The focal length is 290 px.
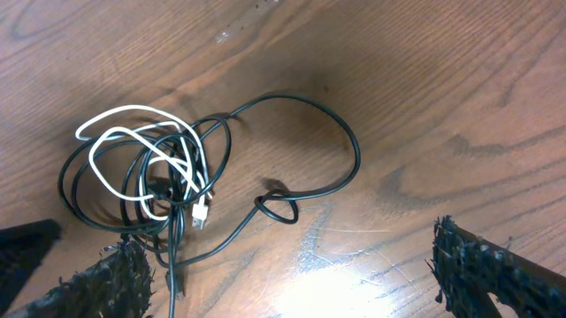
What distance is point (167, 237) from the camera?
0.983 feet

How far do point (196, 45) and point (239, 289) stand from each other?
0.269 meters

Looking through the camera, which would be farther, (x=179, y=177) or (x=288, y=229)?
(x=179, y=177)

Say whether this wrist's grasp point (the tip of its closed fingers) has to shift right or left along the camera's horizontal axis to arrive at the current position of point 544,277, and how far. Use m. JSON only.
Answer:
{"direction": "right", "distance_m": 0.053}

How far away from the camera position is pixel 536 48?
0.254 m

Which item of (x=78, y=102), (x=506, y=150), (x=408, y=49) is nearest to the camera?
(x=506, y=150)

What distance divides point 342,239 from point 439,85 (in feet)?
0.558

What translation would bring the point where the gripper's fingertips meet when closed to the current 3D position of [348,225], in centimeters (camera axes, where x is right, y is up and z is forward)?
(6.3, -2.8, 16.8)

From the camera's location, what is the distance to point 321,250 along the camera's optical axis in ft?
0.868

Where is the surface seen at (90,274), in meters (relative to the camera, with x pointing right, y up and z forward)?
(-0.049, -0.030, 0.074)

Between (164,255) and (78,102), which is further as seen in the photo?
(78,102)

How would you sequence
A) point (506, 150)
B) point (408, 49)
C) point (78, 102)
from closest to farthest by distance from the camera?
1. point (506, 150)
2. point (408, 49)
3. point (78, 102)

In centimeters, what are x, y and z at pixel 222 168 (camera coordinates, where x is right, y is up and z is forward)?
(-5.9, -1.1, 29.5)

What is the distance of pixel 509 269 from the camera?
0.062 metres

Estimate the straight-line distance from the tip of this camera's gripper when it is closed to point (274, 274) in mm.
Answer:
191

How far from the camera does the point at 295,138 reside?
0.944ft

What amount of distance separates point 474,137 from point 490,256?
0.739 feet

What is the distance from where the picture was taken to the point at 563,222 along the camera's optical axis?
0.228 m

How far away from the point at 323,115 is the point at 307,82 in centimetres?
3.9

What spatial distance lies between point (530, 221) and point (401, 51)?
18.4 cm

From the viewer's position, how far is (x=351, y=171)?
27.0 centimetres

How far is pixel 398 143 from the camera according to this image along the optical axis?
10.45 inches

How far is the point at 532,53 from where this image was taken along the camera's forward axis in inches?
9.97

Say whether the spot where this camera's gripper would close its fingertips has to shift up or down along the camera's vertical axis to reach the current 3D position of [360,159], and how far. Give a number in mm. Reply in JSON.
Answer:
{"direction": "up", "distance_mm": 33}

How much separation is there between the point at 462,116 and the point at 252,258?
23.5cm

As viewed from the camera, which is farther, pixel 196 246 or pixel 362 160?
pixel 196 246

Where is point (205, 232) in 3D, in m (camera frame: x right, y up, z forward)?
(-0.076, -0.076, 0.292)
